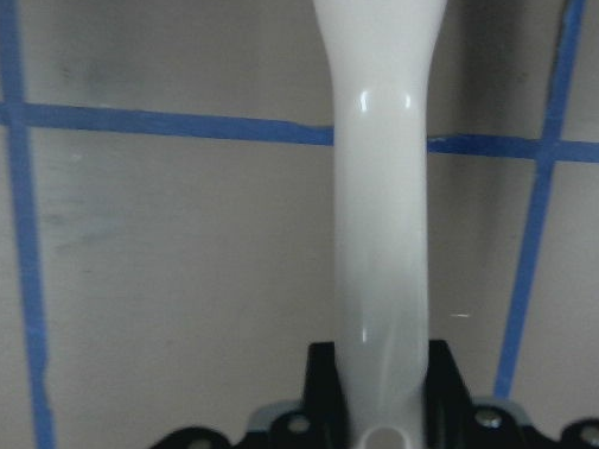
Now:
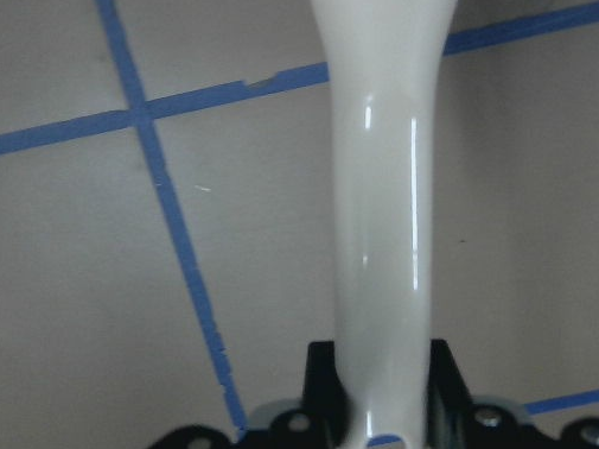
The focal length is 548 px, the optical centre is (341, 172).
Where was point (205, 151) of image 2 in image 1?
out of view
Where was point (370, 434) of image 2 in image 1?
moved
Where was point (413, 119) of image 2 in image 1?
moved
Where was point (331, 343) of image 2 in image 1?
on the gripper
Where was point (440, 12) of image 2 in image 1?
moved
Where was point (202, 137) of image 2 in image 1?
out of view
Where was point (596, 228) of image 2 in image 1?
out of view
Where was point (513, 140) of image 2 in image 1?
out of view
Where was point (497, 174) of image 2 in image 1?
out of view
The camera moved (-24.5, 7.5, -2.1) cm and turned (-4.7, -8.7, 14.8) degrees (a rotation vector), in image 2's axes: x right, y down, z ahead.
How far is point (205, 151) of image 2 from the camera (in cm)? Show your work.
Same point in image 1: out of view, so can't triangulate
Depth by eye ≈ 28.6 cm
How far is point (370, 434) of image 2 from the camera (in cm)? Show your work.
Same point in image 1: it moved, so can't triangulate
Depth by eye ≈ 12.7 cm
